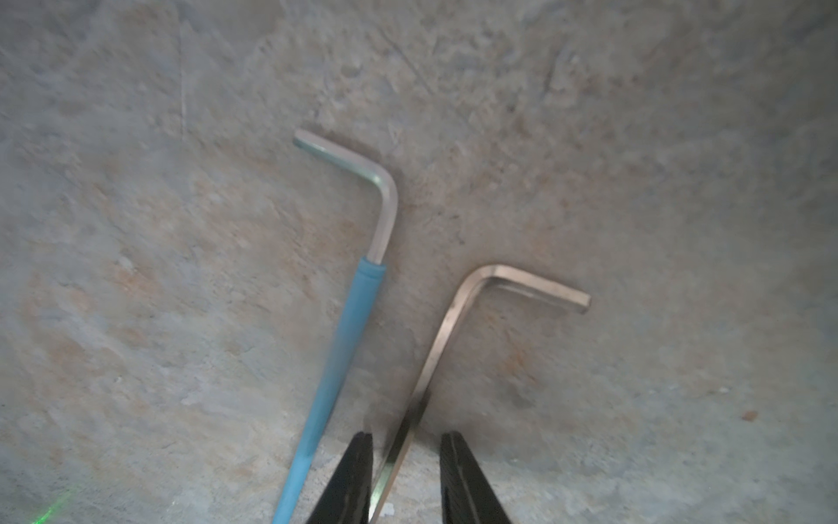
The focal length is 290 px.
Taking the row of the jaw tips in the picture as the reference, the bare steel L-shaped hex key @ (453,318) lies above it.
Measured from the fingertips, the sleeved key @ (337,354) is 1.5 in away.
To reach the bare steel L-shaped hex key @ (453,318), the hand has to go right.
